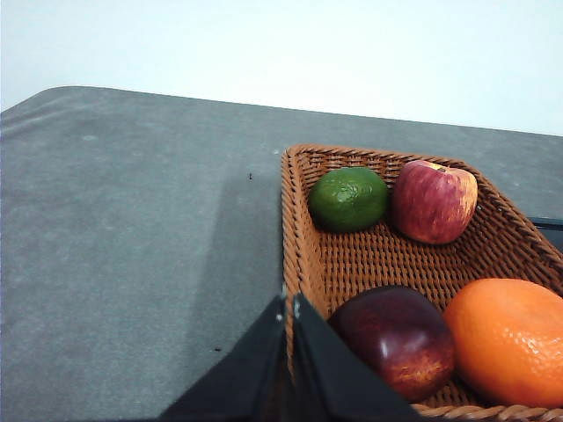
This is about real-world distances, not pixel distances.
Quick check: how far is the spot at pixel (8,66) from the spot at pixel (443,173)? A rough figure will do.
725 mm.

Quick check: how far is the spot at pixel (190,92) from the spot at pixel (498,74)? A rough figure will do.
541 mm.

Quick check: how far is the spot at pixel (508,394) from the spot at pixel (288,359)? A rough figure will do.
152 mm.

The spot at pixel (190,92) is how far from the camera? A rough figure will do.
707 mm.

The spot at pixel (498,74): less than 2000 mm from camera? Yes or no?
Yes.

